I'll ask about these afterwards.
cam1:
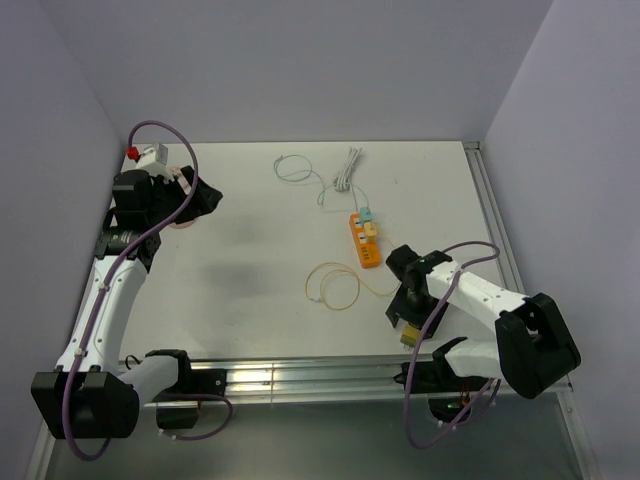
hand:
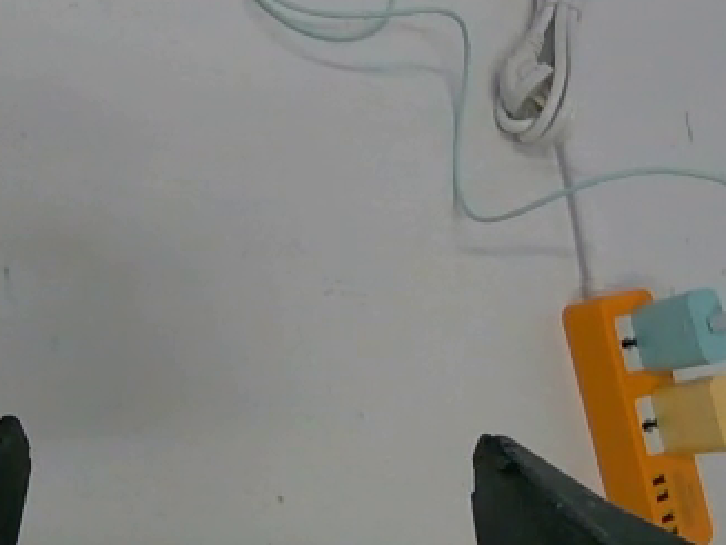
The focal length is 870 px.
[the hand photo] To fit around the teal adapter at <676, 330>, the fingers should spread 5.1 centimetres.
